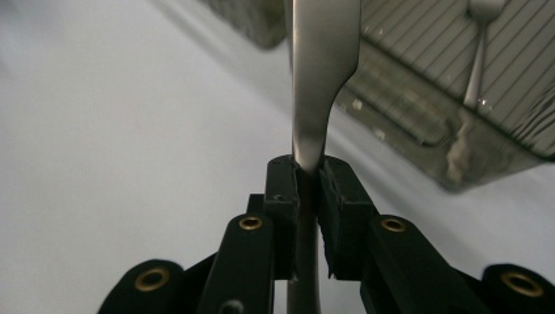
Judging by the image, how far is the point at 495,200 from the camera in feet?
0.574

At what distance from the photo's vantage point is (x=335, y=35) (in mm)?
81

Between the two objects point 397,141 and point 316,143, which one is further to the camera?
point 397,141

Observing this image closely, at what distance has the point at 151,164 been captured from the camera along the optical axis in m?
0.204

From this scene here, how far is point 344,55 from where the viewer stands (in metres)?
0.083

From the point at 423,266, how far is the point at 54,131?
26.8 centimetres

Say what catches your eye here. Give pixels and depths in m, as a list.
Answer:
- metal fork (475,72): 0.202 m
- metal utensil (322,59): 0.083 m

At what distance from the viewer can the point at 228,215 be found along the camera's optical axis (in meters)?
0.187

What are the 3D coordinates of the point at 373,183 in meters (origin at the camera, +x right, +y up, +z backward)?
(0.063, -0.017, -0.185)

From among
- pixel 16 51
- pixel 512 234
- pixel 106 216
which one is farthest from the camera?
pixel 16 51

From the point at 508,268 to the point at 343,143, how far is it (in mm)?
141

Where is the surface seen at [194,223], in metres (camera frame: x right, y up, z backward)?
(-0.055, -0.044, -0.188)

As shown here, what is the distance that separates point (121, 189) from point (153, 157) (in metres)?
0.031

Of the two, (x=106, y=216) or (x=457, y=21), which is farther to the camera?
(x=457, y=21)

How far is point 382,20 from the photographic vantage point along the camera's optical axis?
0.739ft

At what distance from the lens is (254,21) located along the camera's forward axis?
199 mm

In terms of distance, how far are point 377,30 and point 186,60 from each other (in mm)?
154

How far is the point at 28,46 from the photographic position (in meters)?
0.256
